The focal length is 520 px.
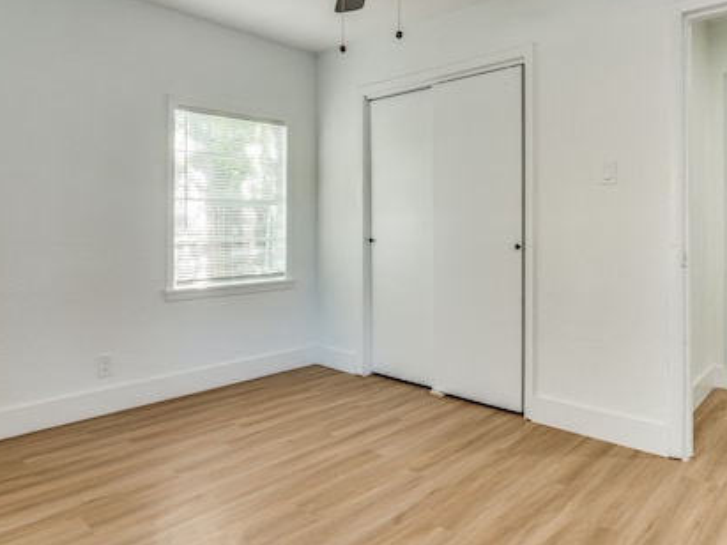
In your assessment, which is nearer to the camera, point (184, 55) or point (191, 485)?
point (191, 485)

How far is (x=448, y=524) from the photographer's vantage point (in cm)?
215

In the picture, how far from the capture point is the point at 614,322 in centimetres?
290

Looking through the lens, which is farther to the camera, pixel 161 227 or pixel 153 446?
pixel 161 227

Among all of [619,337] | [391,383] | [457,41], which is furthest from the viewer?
[391,383]

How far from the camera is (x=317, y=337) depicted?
14.9 feet

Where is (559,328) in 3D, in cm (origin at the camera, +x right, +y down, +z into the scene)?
(113, 31, 310)

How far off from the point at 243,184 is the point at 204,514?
2.38 metres

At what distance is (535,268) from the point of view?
10.4 feet

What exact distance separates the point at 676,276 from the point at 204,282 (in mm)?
2906

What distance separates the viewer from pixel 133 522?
2.13m

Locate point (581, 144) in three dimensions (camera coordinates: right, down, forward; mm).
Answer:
(1215, -726, 2921)

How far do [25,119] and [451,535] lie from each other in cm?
300

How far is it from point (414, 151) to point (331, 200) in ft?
2.85

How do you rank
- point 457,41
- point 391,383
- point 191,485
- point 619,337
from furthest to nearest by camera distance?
point 391,383, point 457,41, point 619,337, point 191,485

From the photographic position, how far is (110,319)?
3.27m

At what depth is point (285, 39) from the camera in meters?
3.96

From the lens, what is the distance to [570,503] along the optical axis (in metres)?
2.32

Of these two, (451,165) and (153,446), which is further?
(451,165)

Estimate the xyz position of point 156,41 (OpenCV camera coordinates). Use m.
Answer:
(-1.38, -1.54, 3.33)

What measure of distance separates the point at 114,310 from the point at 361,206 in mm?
1916

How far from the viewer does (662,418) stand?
9.07 ft

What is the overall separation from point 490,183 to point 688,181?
1089mm
